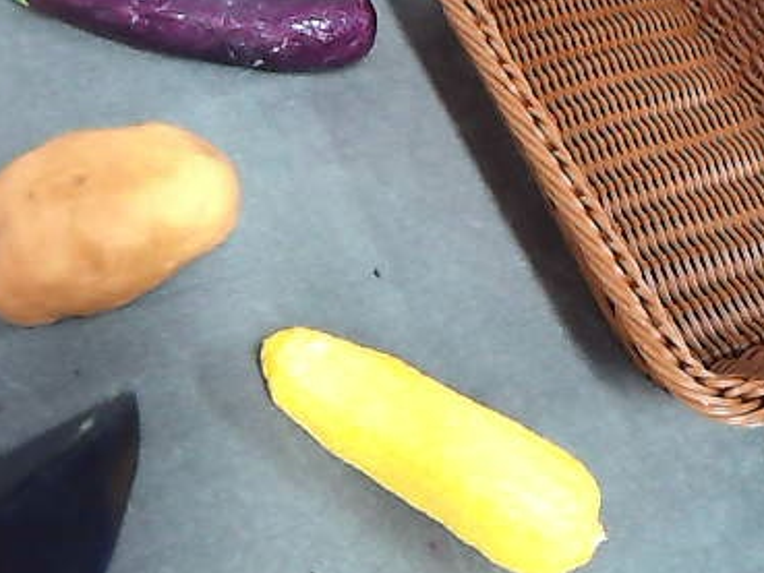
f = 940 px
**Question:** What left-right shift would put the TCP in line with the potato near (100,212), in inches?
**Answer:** left: 4.7

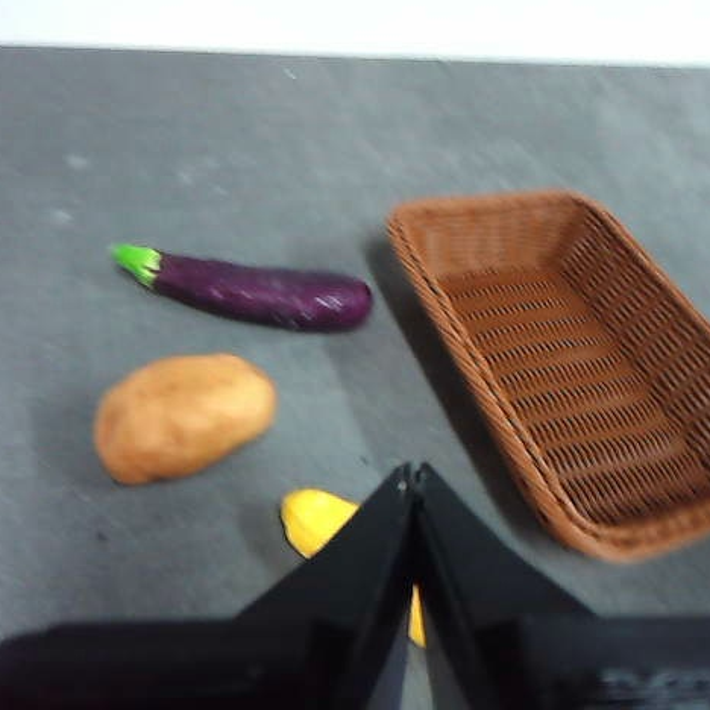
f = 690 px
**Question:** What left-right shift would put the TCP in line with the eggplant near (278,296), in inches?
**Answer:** left: 3.5

